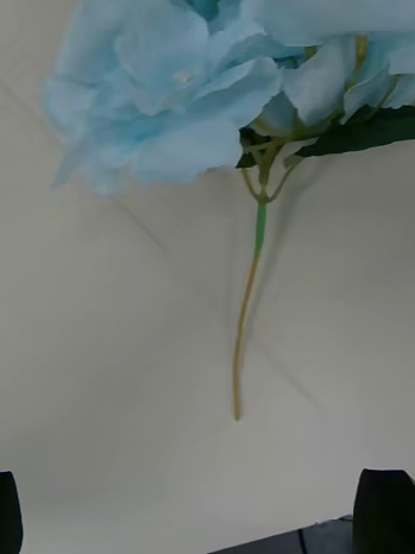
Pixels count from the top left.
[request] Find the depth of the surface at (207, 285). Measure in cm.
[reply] 27.4 centimeters
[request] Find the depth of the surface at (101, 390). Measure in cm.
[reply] 34.2 centimeters
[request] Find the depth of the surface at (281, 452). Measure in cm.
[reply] 34.3 centimeters
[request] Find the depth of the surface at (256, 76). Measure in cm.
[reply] 12.6 centimeters
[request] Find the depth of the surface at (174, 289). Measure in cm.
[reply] 28.0 centimeters
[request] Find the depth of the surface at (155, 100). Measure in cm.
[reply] 13.9 centimeters
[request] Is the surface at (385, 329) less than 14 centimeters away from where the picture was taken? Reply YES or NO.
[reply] NO
